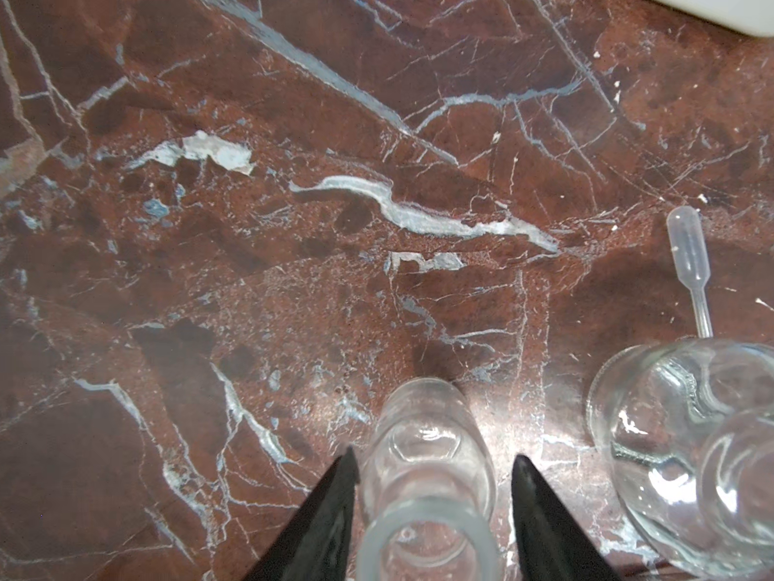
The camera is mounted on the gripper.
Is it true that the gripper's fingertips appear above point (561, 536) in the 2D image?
Yes.
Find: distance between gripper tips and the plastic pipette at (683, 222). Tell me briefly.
5.8 inches away.
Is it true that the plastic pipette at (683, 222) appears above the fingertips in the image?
Yes.
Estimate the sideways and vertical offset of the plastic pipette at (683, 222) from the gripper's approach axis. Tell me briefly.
Move 4.5 inches right and 1.9 inches up.
